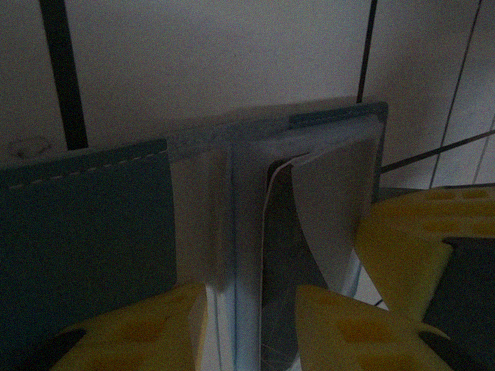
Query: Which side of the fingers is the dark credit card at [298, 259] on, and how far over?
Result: 1.6 cm right.
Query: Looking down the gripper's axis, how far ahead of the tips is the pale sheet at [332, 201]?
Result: 2.5 cm.
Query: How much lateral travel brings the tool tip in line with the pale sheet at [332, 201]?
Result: 2.9 cm right.
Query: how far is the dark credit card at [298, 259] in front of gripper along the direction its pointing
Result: 1.2 cm.
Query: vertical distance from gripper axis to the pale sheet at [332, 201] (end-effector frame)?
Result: 2.0 cm up.
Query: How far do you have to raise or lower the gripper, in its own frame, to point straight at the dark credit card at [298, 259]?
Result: 0.6 cm up.
